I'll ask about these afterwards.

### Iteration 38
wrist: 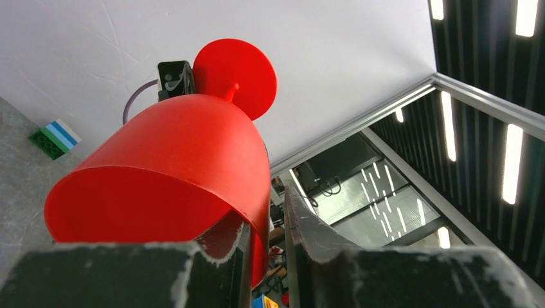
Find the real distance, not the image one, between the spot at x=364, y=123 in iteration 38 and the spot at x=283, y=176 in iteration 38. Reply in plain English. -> ~370 mm

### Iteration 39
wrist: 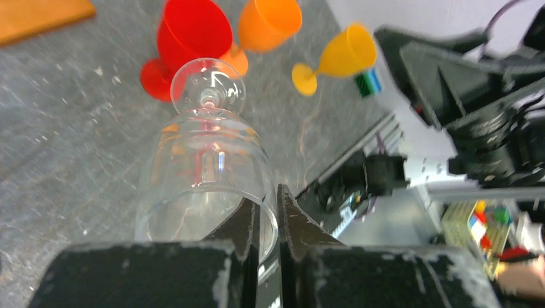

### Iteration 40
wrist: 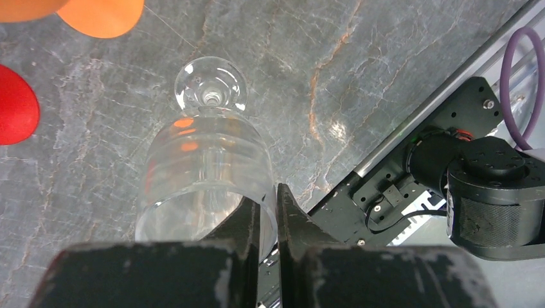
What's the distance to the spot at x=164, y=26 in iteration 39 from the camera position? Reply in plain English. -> 303 mm, roughly.
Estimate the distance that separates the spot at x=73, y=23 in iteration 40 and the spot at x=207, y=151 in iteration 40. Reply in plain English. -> About 211 mm, straight-line.

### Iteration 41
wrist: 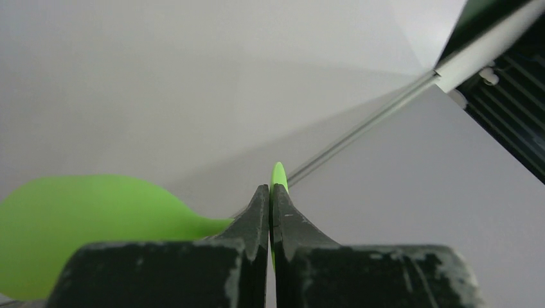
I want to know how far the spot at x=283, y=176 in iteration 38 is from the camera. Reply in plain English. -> 1051 mm from the camera.
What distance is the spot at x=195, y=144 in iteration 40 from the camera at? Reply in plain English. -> The spot at x=195, y=144 in iteration 40 sits about 123 mm away.
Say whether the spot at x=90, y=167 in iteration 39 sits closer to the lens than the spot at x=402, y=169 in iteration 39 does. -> Yes
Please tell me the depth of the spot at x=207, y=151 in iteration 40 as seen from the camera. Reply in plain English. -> It's 120 mm away.
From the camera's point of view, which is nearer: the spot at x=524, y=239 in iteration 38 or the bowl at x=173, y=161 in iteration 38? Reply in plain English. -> The bowl at x=173, y=161 in iteration 38, by the look of it.
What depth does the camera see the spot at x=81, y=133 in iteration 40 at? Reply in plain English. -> The camera is 262 mm from the spot at x=81, y=133 in iteration 40.
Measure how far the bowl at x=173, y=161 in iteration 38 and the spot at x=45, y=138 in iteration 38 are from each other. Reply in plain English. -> Around 645 mm, point to point.
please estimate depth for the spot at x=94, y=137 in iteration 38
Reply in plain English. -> It's roughly 680 mm from the lens.
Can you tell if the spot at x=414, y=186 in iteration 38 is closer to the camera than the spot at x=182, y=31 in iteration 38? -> No
